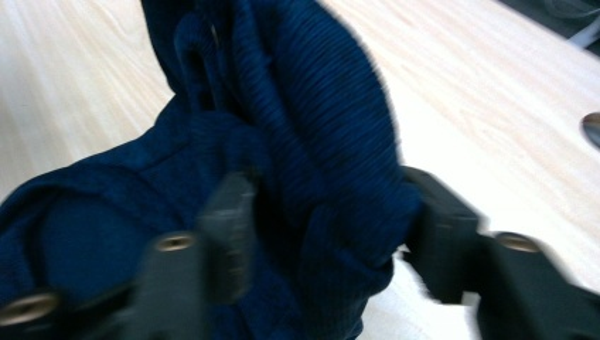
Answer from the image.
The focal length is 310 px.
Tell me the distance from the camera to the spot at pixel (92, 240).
8.5 in

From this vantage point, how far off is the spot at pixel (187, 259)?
2.4 in

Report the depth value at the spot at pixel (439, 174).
9.7 in

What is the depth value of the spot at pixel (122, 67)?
11.7 in

